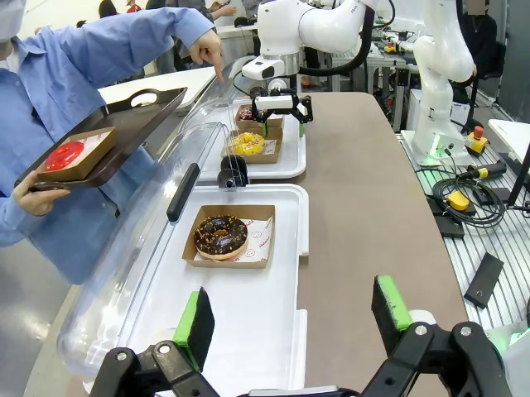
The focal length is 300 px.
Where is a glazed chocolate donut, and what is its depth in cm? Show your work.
Pixel: (219, 237)
Opposite edges: (194, 238), (246, 238)
Span in pixels = 246 - 194 = 52 px
Real span ≈ 8.9 cm
Distance = focal length · real span / span in pixels = 300 · 8.9 / 52 = 51.3 cm
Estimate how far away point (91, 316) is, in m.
0.267
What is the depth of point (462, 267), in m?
0.584
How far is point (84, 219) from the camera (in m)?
0.545
